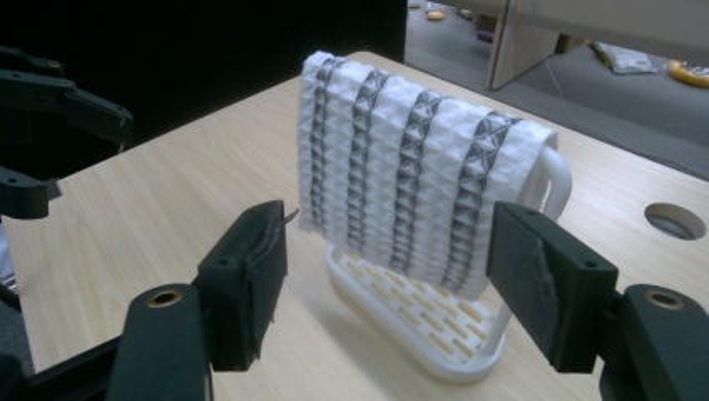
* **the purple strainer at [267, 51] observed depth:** Purple strainer not found.
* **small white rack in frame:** Yes.
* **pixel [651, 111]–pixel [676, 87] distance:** 0.9 feet.
